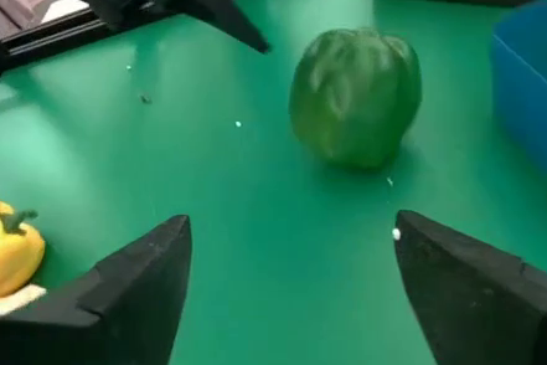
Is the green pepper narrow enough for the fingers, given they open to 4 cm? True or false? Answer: False.
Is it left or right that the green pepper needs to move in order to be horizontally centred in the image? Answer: Left.
